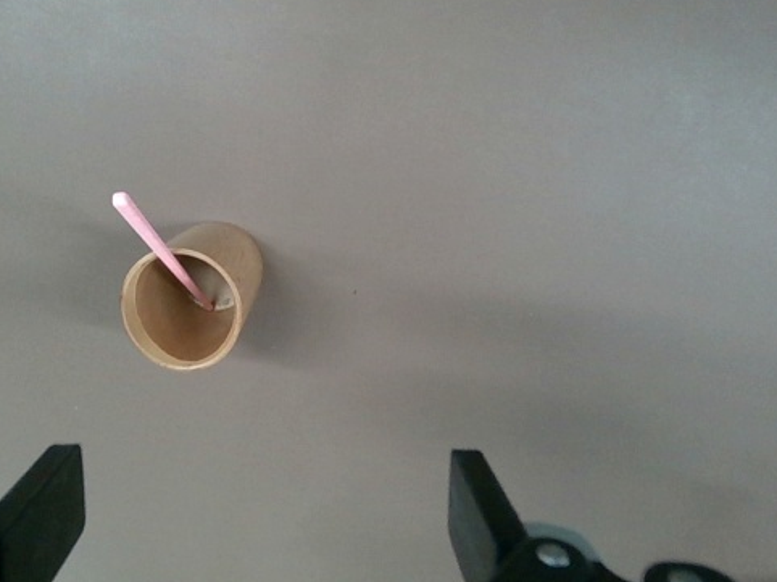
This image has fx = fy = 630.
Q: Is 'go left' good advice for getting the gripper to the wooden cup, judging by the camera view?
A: yes
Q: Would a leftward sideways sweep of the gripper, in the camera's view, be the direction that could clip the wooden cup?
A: yes
